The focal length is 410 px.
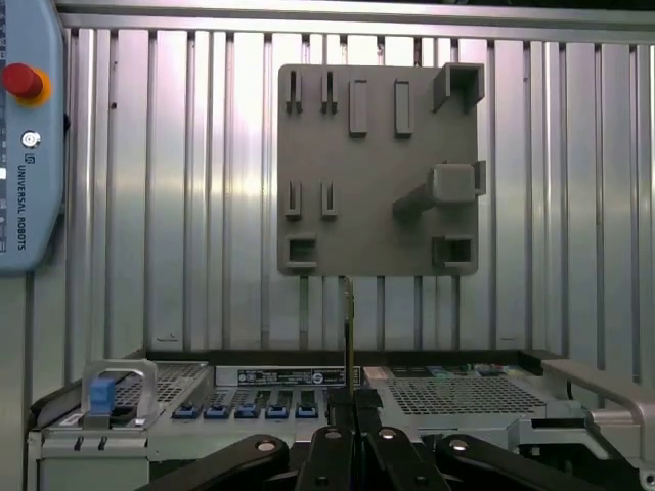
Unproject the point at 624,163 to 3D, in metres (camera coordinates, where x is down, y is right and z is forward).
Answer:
(-0.097, 0.326, 0.437)

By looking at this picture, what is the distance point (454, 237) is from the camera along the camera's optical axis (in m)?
0.38

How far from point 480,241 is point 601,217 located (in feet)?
0.45

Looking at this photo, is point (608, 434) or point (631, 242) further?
point (631, 242)

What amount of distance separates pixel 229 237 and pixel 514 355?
31.3 cm

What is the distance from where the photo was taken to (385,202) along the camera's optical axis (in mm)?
416

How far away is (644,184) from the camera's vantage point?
0.44 m

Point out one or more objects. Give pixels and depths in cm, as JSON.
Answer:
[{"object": "fixture plate", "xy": [379, 173], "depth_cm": 41.6}]

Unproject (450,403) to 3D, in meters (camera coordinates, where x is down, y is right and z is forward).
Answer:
(0.112, 0.092, 0.298)

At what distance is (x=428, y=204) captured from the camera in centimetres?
30.7

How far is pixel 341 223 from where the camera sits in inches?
16.32

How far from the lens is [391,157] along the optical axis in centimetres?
41.6

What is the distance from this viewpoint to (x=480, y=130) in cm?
43.0

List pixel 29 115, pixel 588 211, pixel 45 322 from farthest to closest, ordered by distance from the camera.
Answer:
pixel 588 211 → pixel 45 322 → pixel 29 115

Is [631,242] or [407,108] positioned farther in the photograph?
[631,242]

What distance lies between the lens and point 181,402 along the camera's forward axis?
29.4 cm

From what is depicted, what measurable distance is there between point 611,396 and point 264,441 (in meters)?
0.28

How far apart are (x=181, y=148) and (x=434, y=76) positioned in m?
0.27
